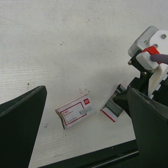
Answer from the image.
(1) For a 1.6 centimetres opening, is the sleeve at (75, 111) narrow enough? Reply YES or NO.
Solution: NO
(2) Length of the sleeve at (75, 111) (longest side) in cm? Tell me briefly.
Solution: 6.3 centimetres.
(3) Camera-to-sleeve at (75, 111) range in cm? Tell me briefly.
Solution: 29.0 centimetres or so.
